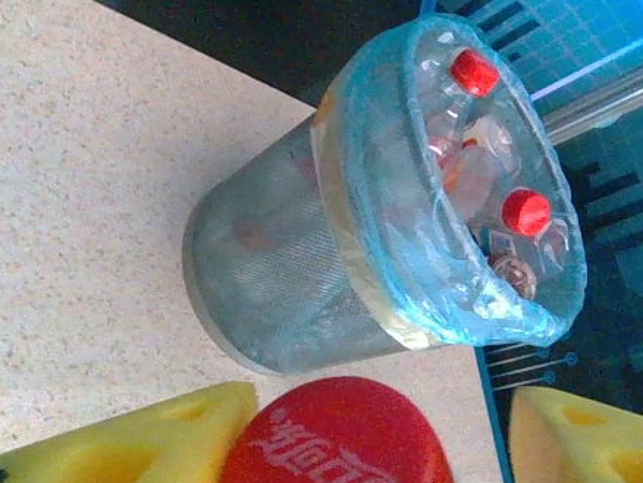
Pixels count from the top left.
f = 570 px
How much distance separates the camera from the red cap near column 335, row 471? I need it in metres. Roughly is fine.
Looks like 0.07m.
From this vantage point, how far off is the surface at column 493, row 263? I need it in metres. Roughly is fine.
0.46m or so.
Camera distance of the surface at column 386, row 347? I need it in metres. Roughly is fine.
Depth: 0.47m.
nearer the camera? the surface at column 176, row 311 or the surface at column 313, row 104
The surface at column 176, row 311, I think.
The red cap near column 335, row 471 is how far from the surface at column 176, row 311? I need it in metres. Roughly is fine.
approx 0.47m
